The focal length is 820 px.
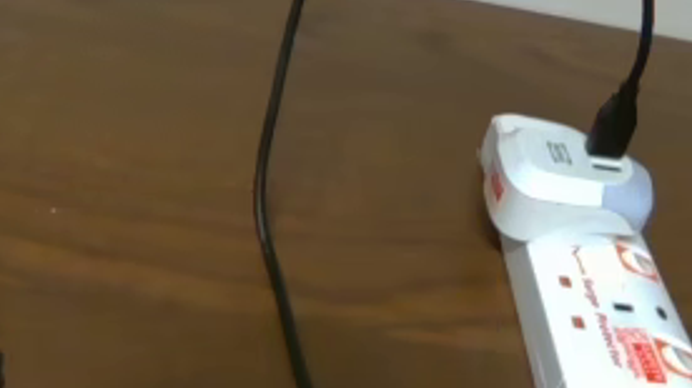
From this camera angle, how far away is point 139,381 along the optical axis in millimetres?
297

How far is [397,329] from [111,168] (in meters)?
0.153

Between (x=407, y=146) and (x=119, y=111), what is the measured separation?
15.3 cm

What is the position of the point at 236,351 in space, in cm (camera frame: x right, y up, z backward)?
(-4.0, -5.8, -31.5)

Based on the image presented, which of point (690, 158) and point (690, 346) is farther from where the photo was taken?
point (690, 158)

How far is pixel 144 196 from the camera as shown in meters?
0.373

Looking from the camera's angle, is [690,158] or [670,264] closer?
[670,264]

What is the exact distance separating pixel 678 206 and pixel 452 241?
5.86 inches

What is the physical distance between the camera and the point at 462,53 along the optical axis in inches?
21.47

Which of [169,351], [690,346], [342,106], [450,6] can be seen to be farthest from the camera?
[450,6]

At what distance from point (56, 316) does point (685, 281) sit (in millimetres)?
287

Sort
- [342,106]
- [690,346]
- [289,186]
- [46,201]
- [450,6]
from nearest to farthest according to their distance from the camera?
[690,346] < [46,201] < [289,186] < [342,106] < [450,6]

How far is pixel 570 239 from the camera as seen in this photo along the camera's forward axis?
361 mm

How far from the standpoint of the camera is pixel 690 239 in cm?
42.8

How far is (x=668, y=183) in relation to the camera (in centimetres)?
46.7

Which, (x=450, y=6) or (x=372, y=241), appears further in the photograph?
(x=450, y=6)

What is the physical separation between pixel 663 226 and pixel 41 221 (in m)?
0.308

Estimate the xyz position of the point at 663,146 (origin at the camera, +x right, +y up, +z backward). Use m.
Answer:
(0.198, 0.030, -0.500)

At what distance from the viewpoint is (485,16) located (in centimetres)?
60.2

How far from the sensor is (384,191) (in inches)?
16.16

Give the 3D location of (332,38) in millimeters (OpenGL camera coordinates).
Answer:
(-9, 103, -529)

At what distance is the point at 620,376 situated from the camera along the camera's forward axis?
30.7 centimetres

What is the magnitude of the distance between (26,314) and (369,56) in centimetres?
28.1
